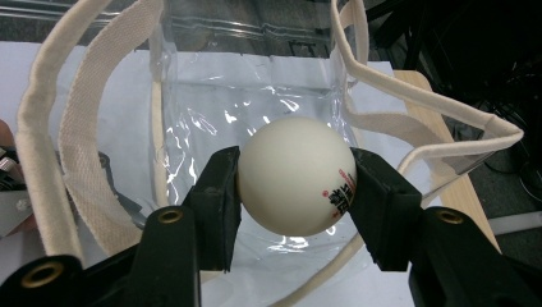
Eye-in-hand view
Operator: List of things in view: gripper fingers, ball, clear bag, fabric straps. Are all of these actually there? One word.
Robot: Yes
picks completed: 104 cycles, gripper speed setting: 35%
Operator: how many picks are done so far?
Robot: 104 cycles
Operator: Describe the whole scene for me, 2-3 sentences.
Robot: A black two-finger gripper is holding a white ball with a small red and black print on it. Behind it is a clear plastic bag with cream fabric trim and straps, lying over a white surface. There's a wooden edge on the right and dark clutter in the background.
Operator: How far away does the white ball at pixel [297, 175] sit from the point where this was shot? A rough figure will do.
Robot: From where the picture was taken, the white ball at pixel [297, 175] is about 0.08 m away.
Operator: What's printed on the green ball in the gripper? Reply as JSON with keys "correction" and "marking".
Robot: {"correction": "the ball is white, not green", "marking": "a small red and black print"}
